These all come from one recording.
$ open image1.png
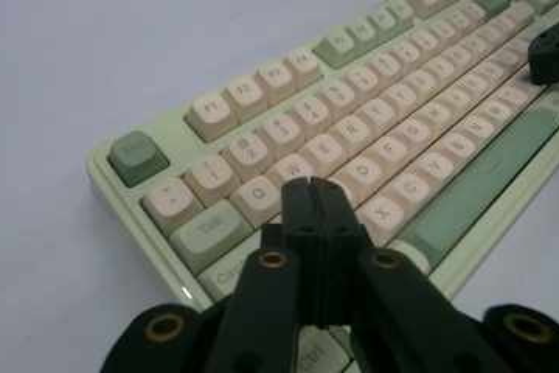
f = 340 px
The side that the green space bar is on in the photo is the right.
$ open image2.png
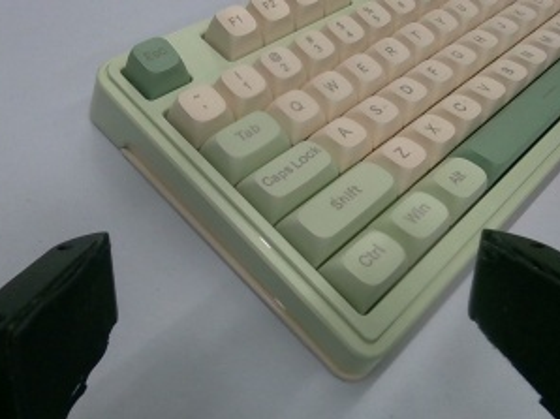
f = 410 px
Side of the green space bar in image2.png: right.
